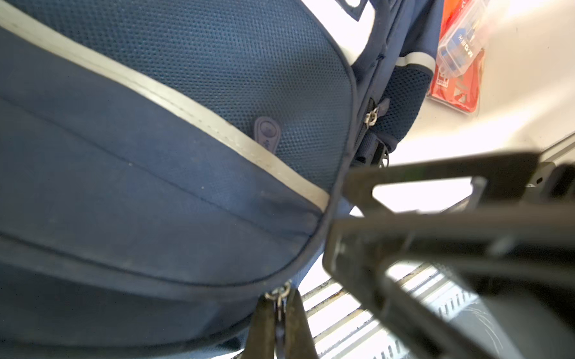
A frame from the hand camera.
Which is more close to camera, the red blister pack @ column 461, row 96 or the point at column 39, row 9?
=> point at column 39, row 9
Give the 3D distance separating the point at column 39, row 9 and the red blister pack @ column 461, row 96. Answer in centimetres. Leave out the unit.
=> 36.6
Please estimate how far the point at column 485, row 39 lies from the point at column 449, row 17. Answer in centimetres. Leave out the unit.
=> 5.8
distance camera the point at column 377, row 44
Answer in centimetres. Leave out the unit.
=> 15.4
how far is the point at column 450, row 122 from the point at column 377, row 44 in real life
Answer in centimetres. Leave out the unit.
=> 19.3
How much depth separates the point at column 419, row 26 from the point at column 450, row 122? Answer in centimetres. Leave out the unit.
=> 7.1
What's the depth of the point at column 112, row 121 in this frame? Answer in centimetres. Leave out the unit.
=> 6.6
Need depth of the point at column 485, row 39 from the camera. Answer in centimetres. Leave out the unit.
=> 27.8
